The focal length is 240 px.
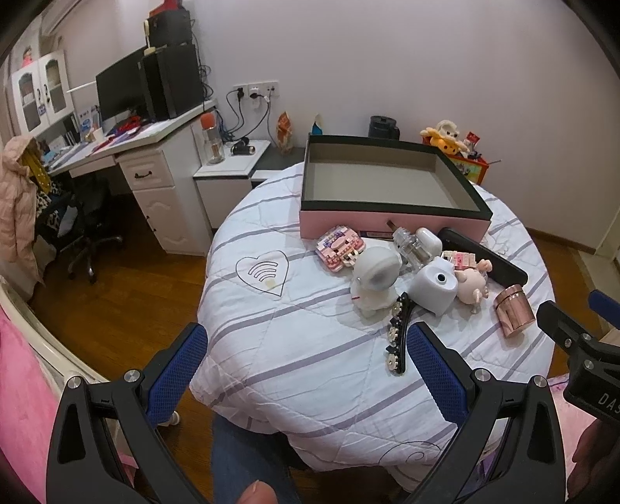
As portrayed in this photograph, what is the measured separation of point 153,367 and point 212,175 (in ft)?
3.618

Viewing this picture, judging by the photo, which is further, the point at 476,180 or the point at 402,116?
the point at 402,116

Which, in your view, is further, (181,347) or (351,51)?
(351,51)

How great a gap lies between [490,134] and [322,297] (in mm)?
1438

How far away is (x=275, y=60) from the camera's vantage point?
0.911 m

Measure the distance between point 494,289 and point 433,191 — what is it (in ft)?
0.726

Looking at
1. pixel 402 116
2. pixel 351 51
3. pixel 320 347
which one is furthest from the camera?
pixel 402 116

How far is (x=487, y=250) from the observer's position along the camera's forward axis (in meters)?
0.252

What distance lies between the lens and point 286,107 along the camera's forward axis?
109.9 centimetres

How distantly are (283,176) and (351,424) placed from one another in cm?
40.6

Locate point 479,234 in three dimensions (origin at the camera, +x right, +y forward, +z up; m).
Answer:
(0.258, 0.301, 0.027)

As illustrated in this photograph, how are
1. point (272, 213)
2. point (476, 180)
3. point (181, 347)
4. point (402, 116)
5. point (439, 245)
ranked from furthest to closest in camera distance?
point (402, 116) > point (476, 180) > point (272, 213) > point (439, 245) > point (181, 347)

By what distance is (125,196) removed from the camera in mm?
1736

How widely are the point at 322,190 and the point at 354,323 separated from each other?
0.238 meters

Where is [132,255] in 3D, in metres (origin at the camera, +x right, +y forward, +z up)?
(-1.183, 1.287, -0.017)

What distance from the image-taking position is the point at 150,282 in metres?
1.152

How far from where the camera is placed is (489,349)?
19.9 centimetres

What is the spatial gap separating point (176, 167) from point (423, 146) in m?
0.954

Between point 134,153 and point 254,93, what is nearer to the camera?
point 134,153

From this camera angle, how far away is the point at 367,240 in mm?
290

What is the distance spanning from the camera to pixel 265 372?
0.668 feet

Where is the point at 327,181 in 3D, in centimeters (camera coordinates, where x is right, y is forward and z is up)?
(3.1, 41.3, 12.4)

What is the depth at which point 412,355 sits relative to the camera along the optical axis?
10.0 cm
